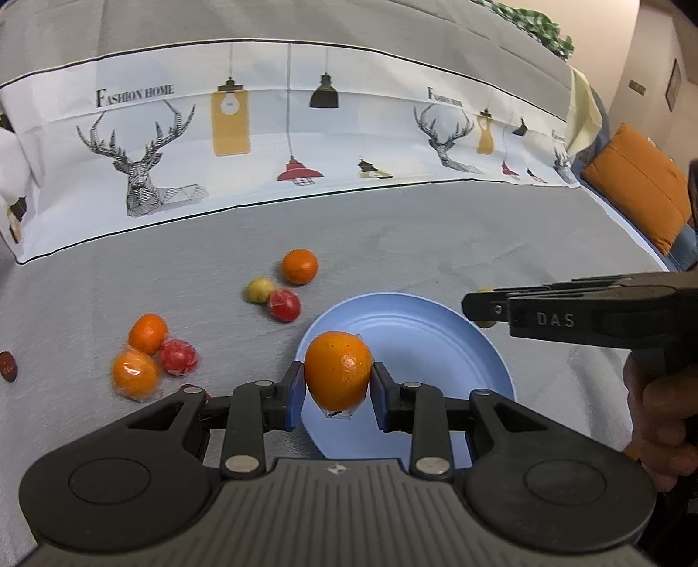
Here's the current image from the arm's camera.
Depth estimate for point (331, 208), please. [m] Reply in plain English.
From where the picture was taken, point (331, 208) is about 0.462 m away.

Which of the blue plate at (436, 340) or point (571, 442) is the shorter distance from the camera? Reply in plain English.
Weighing the blue plate at (436, 340) against point (571, 442) for camera distance, the nearer is point (571, 442).

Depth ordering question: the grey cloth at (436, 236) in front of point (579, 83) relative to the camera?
yep

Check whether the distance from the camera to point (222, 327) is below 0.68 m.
yep

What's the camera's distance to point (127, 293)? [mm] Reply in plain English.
Measured from the camera, point (127, 293) is 288 mm away.

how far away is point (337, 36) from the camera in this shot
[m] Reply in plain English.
The distance between the lens and point (337, 36) is 0.446 m.

